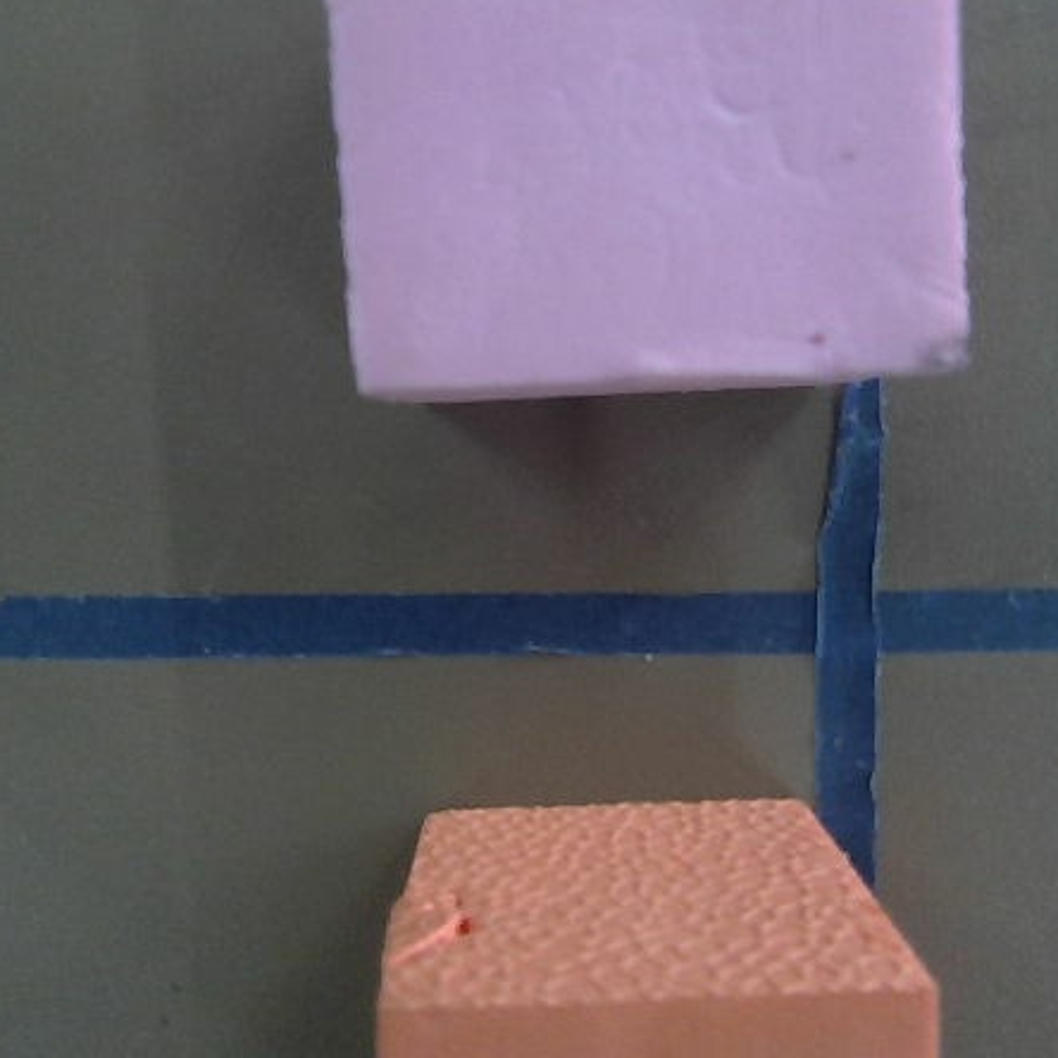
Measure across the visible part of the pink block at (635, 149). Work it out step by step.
Real size ≈ 6.1 cm
Endpoints: (343, 158), (959, 140)
Size in the image = √((959 − 343)² + (158 − 140)²) = 616 px
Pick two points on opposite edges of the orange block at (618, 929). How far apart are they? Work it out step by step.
Real size ≈ 5.8 cm
Endpoints: (389, 929), (894, 929)
Size in the image = 894 − 389 = 505 px
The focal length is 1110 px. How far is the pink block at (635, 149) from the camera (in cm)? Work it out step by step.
Distance = focal length × real size / size in the image = 1110 × 6.1 / 616 = 11.0 cm
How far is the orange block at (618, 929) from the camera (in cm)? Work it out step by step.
Distance = focal length × real size / size in the image = 1110 × 5.8 / 505 = 12.7 cm
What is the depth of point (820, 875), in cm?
14.2
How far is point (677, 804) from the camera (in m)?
0.174
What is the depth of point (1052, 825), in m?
0.175
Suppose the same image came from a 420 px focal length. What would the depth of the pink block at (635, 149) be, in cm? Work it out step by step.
Distance = focal length × real size / size in the image = 420 × 6.1 / 616 = 4.2 cm
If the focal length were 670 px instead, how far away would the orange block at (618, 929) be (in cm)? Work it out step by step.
Distance = focal length × real size / size in the image = 670 × 5.8 / 505 = 7.7 cm
